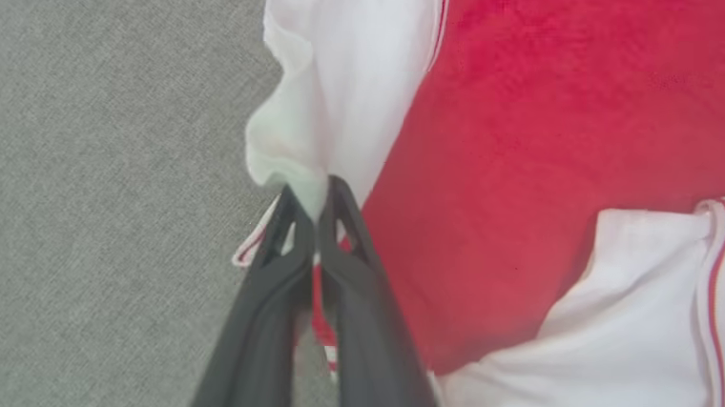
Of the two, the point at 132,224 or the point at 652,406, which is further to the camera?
the point at 132,224

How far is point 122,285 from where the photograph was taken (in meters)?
0.224

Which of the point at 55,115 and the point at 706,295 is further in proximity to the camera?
the point at 55,115

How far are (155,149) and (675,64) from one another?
24.2 cm

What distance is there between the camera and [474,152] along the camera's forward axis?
20.8 cm

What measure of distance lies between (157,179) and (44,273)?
0.077 meters

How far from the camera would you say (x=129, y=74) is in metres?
0.226

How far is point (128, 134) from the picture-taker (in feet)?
0.739

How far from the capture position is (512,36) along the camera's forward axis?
0.675 feet

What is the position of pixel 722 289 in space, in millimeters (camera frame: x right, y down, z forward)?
(146, 35, 195)

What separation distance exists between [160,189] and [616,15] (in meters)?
0.226

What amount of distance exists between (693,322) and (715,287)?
0.057 feet

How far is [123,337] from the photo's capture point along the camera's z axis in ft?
0.735

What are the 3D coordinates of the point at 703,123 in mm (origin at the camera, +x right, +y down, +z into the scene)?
(147, -35, 200)

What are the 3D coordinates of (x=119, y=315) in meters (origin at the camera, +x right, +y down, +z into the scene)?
(-0.117, 0.054, 0.224)

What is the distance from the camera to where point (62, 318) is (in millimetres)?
228

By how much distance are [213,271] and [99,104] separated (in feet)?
0.344

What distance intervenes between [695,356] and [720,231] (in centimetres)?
5.1

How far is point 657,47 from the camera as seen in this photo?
201mm

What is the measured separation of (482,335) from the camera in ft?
0.678

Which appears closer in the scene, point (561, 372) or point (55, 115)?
point (561, 372)
